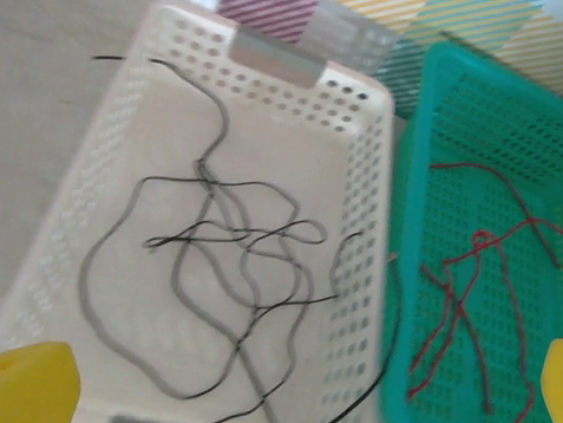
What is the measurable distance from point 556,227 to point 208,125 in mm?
358

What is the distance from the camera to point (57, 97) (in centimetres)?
38.1

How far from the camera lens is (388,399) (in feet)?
0.845

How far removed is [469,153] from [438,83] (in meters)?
0.102

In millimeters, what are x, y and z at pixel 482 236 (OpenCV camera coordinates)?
(205, 26, 463)

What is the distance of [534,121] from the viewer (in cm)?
45.2

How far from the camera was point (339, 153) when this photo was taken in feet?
1.454

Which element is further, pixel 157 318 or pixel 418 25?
pixel 418 25

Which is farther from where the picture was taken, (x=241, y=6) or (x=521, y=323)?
(x=241, y=6)

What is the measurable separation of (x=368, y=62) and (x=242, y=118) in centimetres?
15.7

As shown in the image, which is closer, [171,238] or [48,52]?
[171,238]

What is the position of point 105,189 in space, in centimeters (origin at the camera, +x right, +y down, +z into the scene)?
(-13.1, -1.7, 35.2)

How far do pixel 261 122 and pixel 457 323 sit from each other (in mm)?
255

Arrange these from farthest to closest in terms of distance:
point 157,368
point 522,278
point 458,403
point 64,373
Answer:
point 522,278 → point 458,403 → point 157,368 → point 64,373

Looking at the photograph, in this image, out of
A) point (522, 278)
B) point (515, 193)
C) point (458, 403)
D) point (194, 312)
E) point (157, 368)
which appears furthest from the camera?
point (515, 193)

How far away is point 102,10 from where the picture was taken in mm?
433

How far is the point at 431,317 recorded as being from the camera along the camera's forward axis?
404 millimetres

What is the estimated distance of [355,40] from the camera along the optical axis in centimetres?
46.2

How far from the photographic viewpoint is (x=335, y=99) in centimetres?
40.7

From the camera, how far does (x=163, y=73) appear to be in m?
0.402

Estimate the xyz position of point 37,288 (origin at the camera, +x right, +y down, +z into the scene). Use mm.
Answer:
(-136, 43, 267)

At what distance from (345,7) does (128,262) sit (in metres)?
0.303

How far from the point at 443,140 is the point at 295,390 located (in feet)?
0.990
